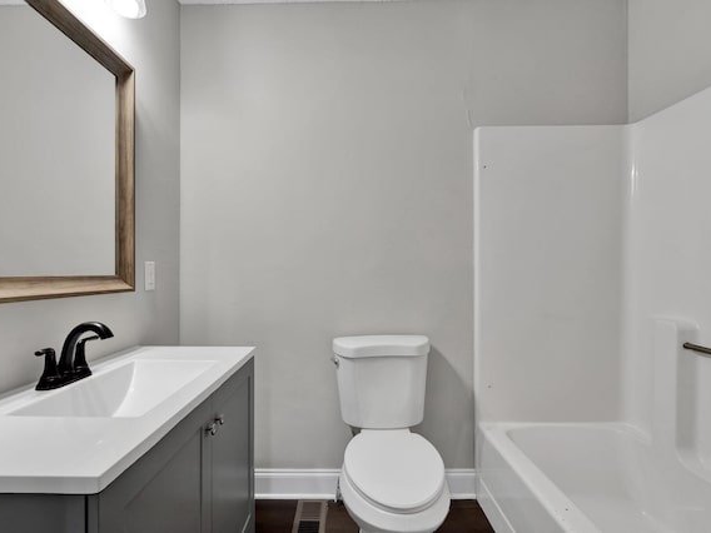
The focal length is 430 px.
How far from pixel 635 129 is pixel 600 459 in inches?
57.0

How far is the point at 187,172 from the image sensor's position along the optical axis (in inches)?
78.8

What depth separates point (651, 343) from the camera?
5.93ft

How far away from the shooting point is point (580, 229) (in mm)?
1969

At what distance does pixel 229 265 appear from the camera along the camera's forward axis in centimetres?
201

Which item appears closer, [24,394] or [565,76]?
[24,394]

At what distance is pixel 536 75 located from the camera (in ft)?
6.64

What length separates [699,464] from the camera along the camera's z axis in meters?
1.53

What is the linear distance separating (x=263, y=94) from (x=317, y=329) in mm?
1137

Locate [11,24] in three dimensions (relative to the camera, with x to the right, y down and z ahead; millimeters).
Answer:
(-838, -591, 1021)

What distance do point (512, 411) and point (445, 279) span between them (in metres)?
0.67

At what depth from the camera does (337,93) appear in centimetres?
200

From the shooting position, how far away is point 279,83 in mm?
1999

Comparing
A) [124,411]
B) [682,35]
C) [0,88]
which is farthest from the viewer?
[682,35]

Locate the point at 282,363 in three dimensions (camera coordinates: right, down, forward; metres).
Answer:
(-0.35, 0.46, 2.02)

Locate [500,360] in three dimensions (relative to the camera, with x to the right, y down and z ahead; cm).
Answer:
(66, 43, 197)

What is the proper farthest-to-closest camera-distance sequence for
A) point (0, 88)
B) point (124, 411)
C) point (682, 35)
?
1. point (682, 35)
2. point (124, 411)
3. point (0, 88)

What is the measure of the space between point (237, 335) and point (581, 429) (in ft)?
5.26

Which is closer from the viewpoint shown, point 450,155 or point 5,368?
point 5,368

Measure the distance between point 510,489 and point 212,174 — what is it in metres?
1.81

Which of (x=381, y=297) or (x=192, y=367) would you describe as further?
(x=381, y=297)

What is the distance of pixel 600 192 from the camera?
1967 mm

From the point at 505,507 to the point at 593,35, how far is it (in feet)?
6.90
